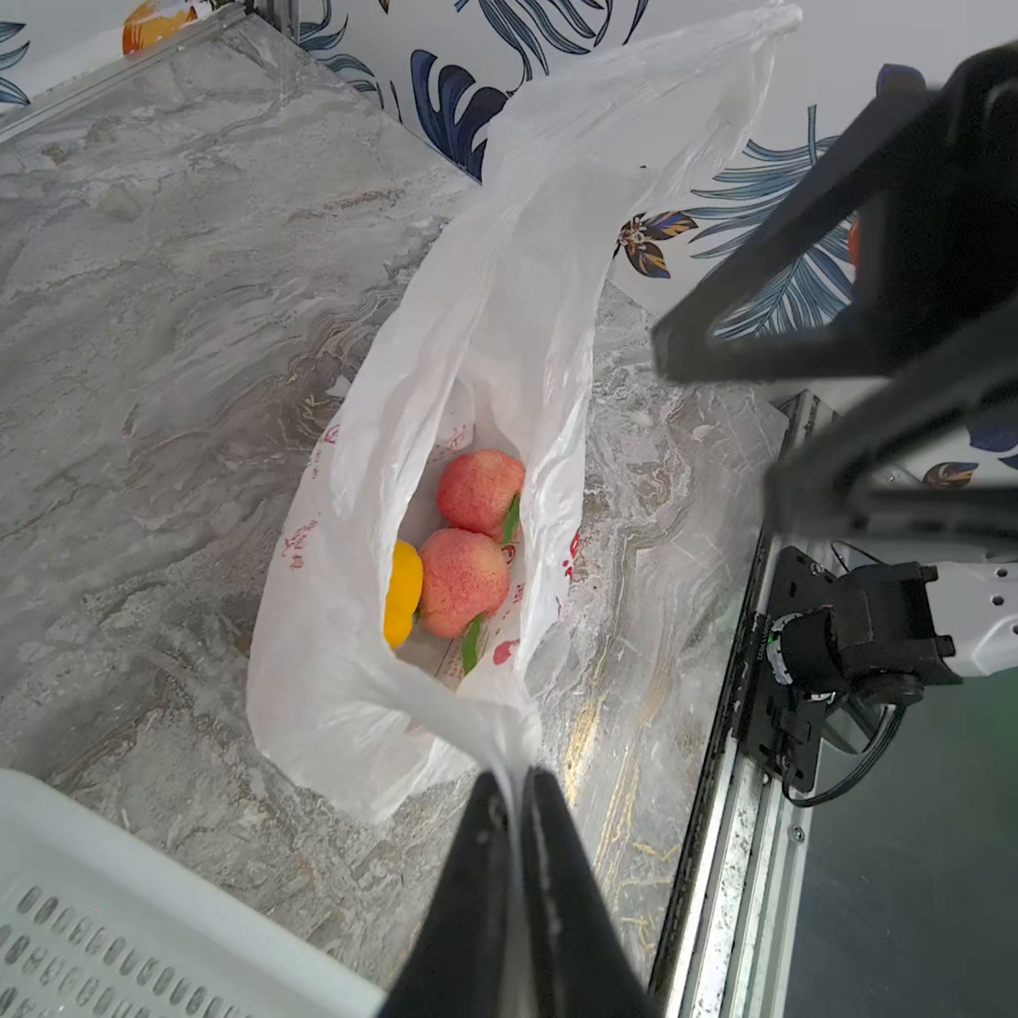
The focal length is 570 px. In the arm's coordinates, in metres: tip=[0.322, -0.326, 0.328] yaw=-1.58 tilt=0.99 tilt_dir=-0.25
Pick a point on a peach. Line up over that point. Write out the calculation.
Peach: pixel (467, 570)
Going straight down, the gripper lands at: (521, 803)
Offset right in the image ~ 0.051 m (measured in the arm's xy plane; from this camera angle, the point appears left of the landing spot)
Offset up in the image ~ 0.120 m
Image right, in the arm's axes = (cos(yaw), sin(yaw)) = (cos(-1.58), sin(-1.58)) = (-0.009, -1.000)
Image up, in the arm's axes = (-sin(yaw), cos(yaw)) = (1.000, -0.009)
Move = offset right * image right + offset up * image up = 0.051 * (-0.009, -1.000) + 0.120 * (1.000, -0.009) = (0.120, -0.052) m
New position = tip + move = (0.322, -0.326) + (0.120, -0.052) = (0.442, -0.378) m
Length of the move = sqrt(0.120**2 + (-0.052)**2) = 0.131 m
Lined up before moving (within 0.02 m)? 0.131 >= 0.02, so no
